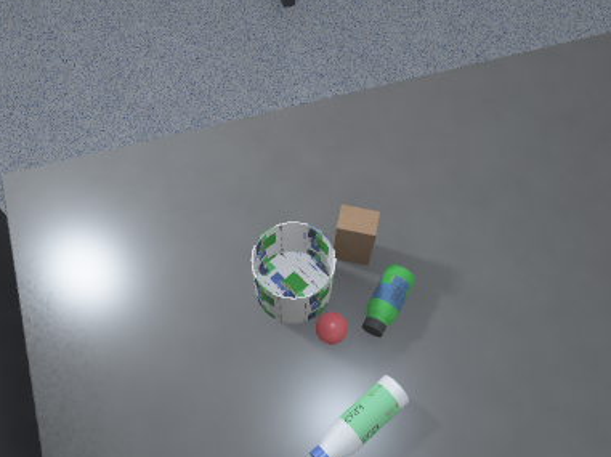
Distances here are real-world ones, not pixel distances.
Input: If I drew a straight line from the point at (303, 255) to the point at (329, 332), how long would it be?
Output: 0.130 meters
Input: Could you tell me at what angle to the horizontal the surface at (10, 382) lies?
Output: 90 deg
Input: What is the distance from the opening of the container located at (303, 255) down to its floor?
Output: 0.087 meters
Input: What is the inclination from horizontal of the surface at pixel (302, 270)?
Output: 0 deg
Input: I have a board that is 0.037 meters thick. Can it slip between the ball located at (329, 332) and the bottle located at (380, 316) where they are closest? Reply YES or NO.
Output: NO
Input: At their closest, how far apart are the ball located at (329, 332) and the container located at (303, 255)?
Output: 0.010 meters
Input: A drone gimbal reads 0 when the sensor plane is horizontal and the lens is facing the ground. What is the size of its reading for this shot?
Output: 27 deg
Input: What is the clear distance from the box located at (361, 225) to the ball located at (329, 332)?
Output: 0.087 meters
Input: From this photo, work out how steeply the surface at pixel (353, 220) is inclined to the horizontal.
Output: 0 deg
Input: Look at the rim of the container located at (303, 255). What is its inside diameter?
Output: 0.103 meters
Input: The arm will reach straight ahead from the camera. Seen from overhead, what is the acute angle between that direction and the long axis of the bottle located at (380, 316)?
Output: 26 deg
